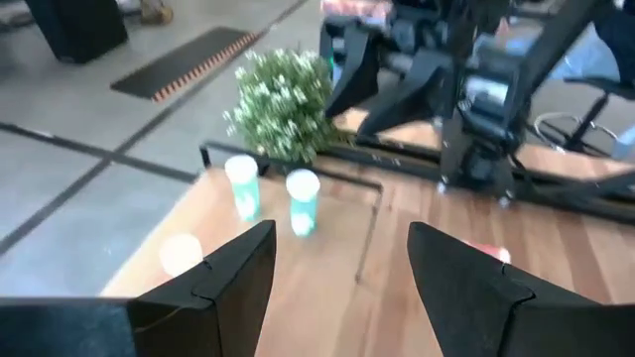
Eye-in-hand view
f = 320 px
1. What depth would a depth sensor at the camera report for the surface at (x=459, y=51)? Reply in plain English.
The surface at (x=459, y=51) appears at a camera distance of 27.2 cm.
2. Estimate depth: the surface at (x=77, y=137). Reply in plain English.
The surface at (x=77, y=137) appears at a camera distance of 195.1 cm.
3. what is distance between the surface at (x=211, y=105) and the surface at (x=103, y=157)
Reply in plain English.
The distance from the surface at (x=211, y=105) to the surface at (x=103, y=157) is 75.2 cm.
4. From where this photo was taken, how far away is the surface at (x=417, y=215)? Reply in plain English.
From the viewpoint of this photo, the surface at (x=417, y=215) is 52.4 cm away.
5. I want to know how far the surface at (x=224, y=224) is from the camera. Reply in plain English.
The depth at the surface at (x=224, y=224) is 31.6 cm.
6. How far off is the surface at (x=211, y=105) from whoever took this picture? Reply in plain English.
From where the picture was taken, the surface at (x=211, y=105) is about 225.3 cm away.
7. Camera-to-surface at (x=103, y=157) range? Reply in plain English.
The distance from the camera to the surface at (x=103, y=157) is 183.8 cm.
